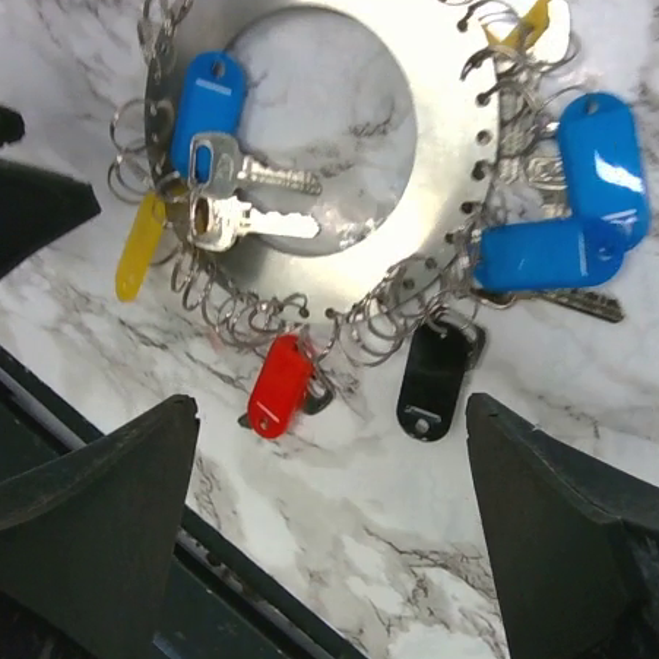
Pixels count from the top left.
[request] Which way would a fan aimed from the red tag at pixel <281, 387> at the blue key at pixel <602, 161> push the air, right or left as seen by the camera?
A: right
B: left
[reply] A: right
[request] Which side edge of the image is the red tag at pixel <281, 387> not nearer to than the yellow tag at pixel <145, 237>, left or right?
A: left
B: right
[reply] A: left
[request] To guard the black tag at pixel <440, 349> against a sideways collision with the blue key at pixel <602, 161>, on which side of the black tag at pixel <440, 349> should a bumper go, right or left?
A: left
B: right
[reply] B: right
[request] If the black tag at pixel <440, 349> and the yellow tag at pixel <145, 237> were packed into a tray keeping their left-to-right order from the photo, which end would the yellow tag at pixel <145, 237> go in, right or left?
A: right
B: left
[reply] B: left
